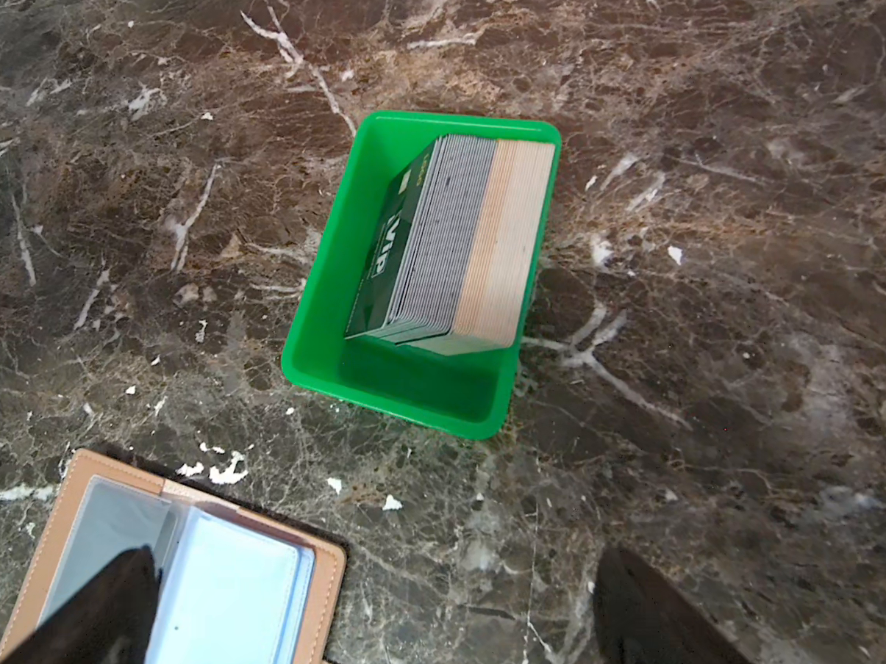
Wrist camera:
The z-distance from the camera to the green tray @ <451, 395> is 22.7 centimetres.
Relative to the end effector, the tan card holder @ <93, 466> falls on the left.
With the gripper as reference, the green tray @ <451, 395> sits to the right.
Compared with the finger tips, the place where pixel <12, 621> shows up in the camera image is lower.
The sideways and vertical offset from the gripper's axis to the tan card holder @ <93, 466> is 14.3 centimetres left and 10.5 centimetres down.
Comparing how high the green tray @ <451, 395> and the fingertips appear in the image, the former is higher.
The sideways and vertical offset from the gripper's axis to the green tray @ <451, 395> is 4.0 centimetres right and 5.3 centimetres down.
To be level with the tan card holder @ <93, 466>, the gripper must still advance 13.4 centimetres.
